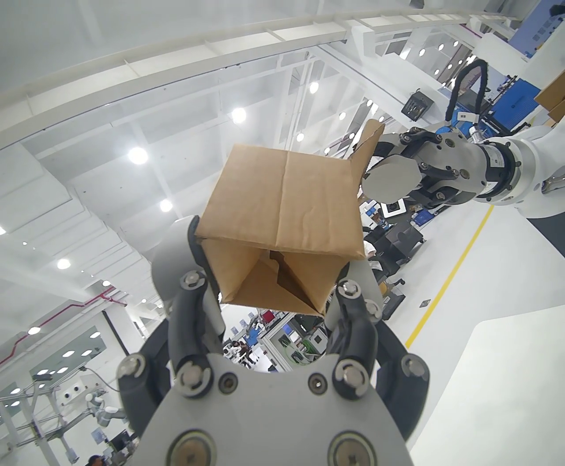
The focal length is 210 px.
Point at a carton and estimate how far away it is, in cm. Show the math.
Pixel: (282, 212)
Endpoints: (210, 197), (361, 222)
Size in the image = √((361 - 210)² + (222 - 197)²) = 153 px
Real size ≈ 8.4 cm
Distance from the camera = focal length × real size / size in the image = 210 × 8.4 / 153 = 11.5 cm
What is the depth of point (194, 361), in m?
0.067
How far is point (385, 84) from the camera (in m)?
2.675
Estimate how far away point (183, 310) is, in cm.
7.9
